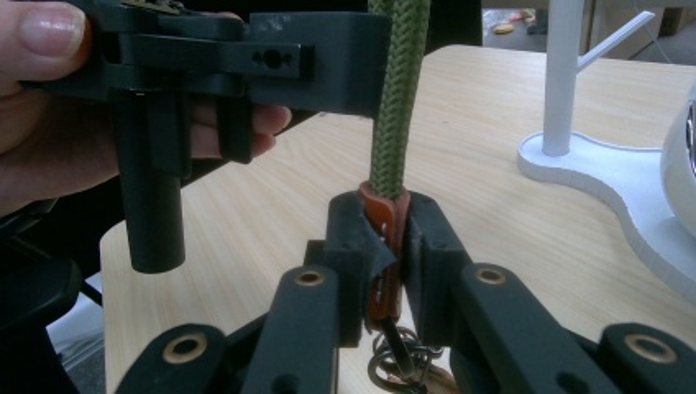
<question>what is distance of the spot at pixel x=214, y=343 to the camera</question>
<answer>56 mm</answer>
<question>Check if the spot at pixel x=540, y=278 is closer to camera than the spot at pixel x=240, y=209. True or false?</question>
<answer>true</answer>
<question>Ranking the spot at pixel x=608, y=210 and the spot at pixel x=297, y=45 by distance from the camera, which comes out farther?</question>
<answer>the spot at pixel x=608, y=210</answer>
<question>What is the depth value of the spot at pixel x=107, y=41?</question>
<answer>110 mm</answer>
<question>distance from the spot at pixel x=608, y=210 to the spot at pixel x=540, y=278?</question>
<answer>80 mm</answer>
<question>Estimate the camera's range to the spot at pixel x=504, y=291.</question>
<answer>65 mm</answer>
